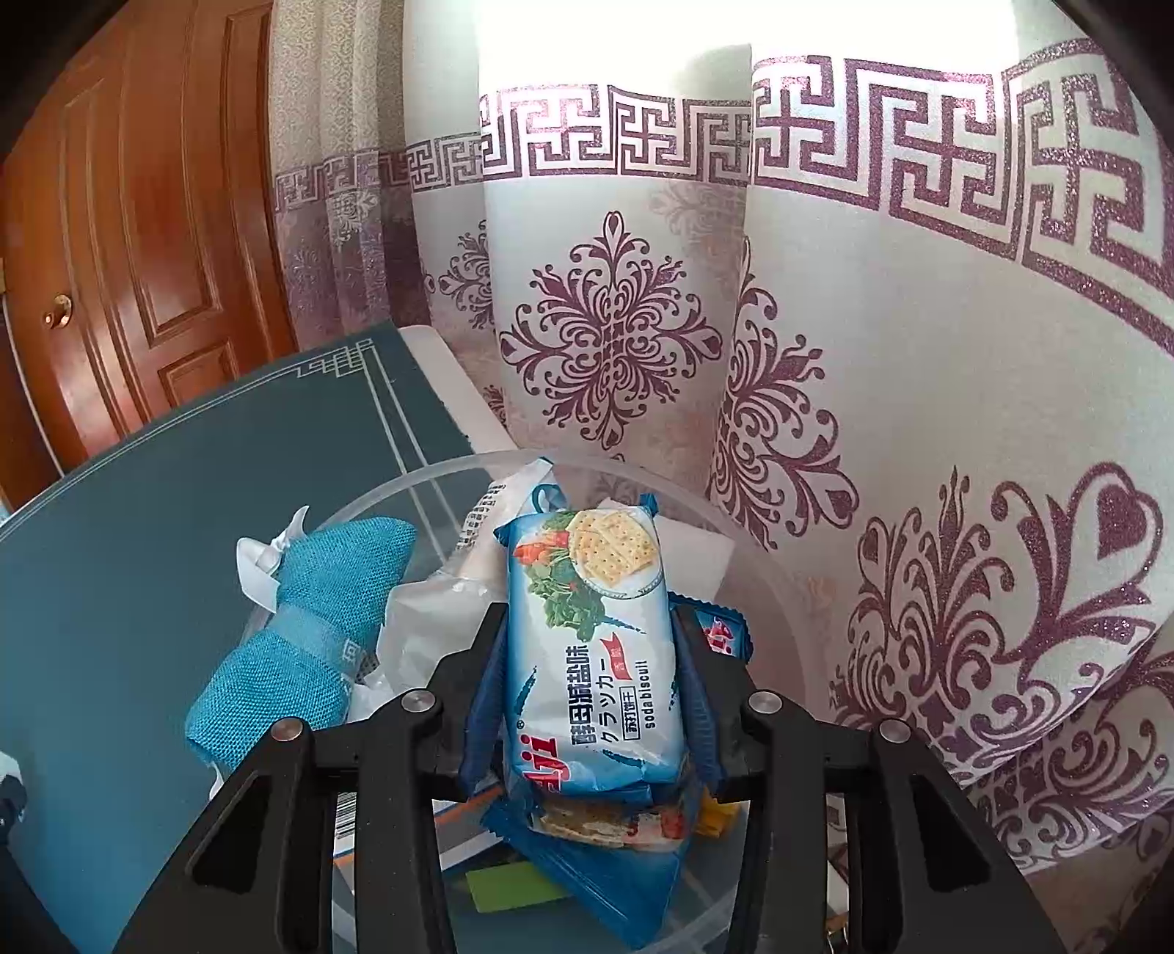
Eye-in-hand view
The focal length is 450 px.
Operator: If a banner gradually covered the image from the top down, which of the blue soda biscuit pack @ <593, 713> or the green block @ <511, 879> would be hidden first? Format: JSON
Robot: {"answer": "the blue soda biscuit pack"}
Operator: Which side of the image is free of the blue cloth @ <336, 577>, right or left? Format: JSON
Robot: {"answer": "right"}
